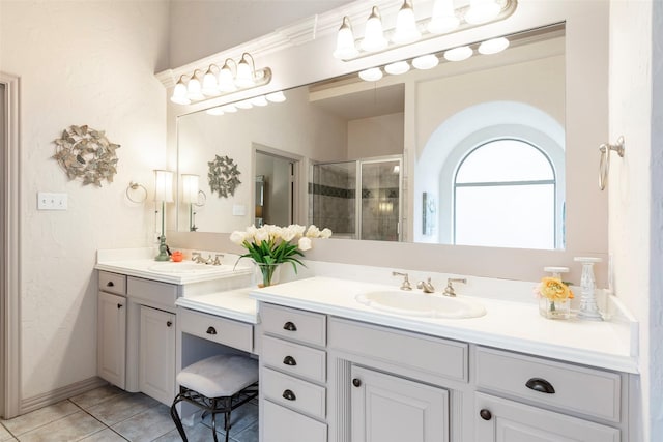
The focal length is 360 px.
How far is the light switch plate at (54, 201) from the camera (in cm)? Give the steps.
Edge pixels: (37, 201), (67, 201)
True size ≈ 18.7 cm
Size in pixels = 67 - 37 = 30 px
Distance = focal length · true size / size in pixels = 360 · 18.7 / 30 = 224.4 cm
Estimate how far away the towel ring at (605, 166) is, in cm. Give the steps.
Edge pixels: (604, 143), (604, 190)
True size ≈ 15.6 cm
Size in pixels = 190 - 143 = 47 px
Distance = focal length · true size / size in pixels = 360 · 15.6 / 47 = 119.5 cm
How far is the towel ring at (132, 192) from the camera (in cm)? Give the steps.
Edge pixels: (125, 192), (147, 192)
True size ≈ 16.4 cm
Size in pixels = 147 - 125 = 22 px
Distance = focal length · true size / size in pixels = 360 · 16.4 / 22 = 268.4 cm
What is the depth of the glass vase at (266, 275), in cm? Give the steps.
Edge pixels: (255, 272), (280, 272)
True size ≈ 13.6 cm
Size in pixels = 280 - 255 = 25 px
Distance = focal length · true size / size in pixels = 360 · 13.6 / 25 = 195.8 cm
